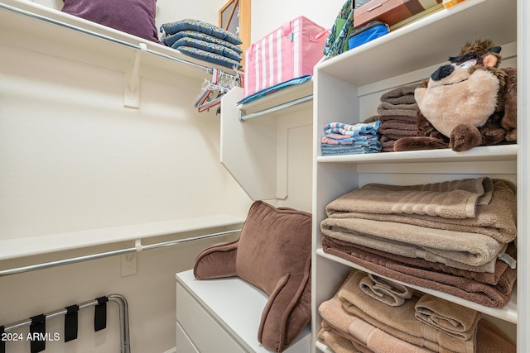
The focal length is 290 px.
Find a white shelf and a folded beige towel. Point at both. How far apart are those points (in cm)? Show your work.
White shelf: pixel (431, 156), depth ≈ 85.2 cm
Folded beige towel: pixel (427, 207), depth ≈ 86.7 cm
Difference across the image ≈ 15.2 cm
Depth difference = 86.7 - 85.2 = 1.5 cm
Distance = √(difference across the image² + depth difference²) = √(15.2² + 1.5²) = 15.3 cm
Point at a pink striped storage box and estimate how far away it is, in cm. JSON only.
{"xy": [284, 54], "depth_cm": 140.6}
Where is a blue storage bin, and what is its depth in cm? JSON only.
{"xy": [367, 33], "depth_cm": 103.7}
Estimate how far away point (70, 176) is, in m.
1.718
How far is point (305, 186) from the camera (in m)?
1.721
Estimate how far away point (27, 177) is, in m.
1.592
